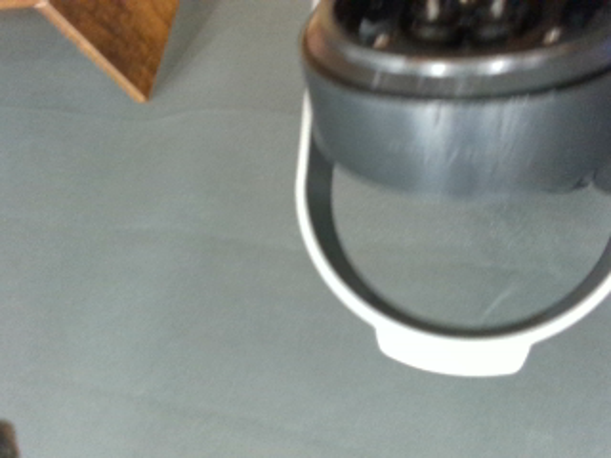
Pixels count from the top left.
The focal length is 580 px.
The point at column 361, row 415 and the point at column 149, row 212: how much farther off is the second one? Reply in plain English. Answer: Compared with the point at column 361, row 415, the point at column 149, row 212 is farther from the lens by 11.9 cm.
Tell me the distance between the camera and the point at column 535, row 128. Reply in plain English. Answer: The image puts the point at column 535, row 128 at a depth of 14.8 cm.
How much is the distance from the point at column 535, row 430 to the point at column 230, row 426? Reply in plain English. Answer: The distance separating the point at column 535, row 430 and the point at column 230, row 426 is roughly 21.4 cm.
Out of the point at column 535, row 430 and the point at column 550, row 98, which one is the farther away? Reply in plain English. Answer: Comparing how far the point at column 535, row 430 and the point at column 550, row 98 are from the camera, the farther is the point at column 535, row 430.
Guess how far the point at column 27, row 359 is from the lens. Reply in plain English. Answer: The camera is separated from the point at column 27, row 359 by 50.7 cm.
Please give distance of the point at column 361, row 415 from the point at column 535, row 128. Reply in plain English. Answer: The vector from the point at column 361, row 415 to the point at column 535, row 128 has a length of 31.1 cm.
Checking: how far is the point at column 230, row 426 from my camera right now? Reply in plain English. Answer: In camera coordinates, the point at column 230, row 426 has a depth of 43.6 cm.
